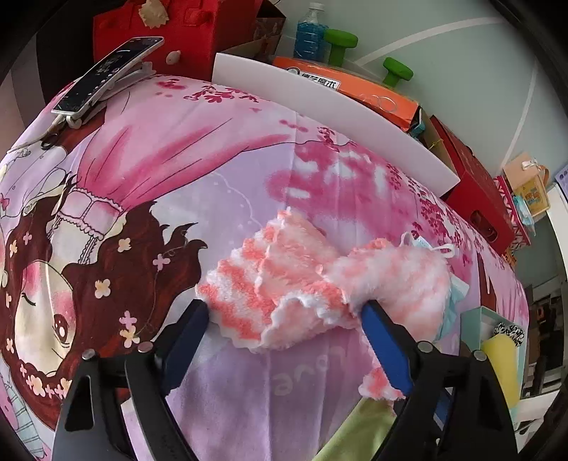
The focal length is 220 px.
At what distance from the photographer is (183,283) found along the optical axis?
11.4 centimetres

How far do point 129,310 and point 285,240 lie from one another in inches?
4.02

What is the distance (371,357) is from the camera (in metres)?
0.133

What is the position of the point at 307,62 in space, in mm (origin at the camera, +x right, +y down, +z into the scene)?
(39, -281, 249)

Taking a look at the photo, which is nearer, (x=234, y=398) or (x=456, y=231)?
(x=234, y=398)

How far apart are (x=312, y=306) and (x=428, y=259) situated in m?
0.080

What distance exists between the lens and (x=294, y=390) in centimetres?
10.8

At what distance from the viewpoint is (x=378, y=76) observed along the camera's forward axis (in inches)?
14.85

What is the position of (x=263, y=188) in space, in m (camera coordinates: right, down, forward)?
(-0.015, -0.042, 0.160)

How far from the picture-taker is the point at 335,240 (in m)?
0.161

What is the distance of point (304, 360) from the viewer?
0.387ft

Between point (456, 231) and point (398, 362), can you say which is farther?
point (456, 231)

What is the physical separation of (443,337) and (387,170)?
0.202 metres

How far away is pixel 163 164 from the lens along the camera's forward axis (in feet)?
0.464

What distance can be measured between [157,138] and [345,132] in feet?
0.734

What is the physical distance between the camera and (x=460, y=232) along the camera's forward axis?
246 mm

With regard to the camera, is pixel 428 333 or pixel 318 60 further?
pixel 318 60

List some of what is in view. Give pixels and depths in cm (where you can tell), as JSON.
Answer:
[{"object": "pink printed bedsheet", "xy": [212, 159], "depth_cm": 15.7}, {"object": "stand", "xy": [122, 83]}, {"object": "fluffy pink-and-white cloth", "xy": [284, 283], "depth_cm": 11.9}]
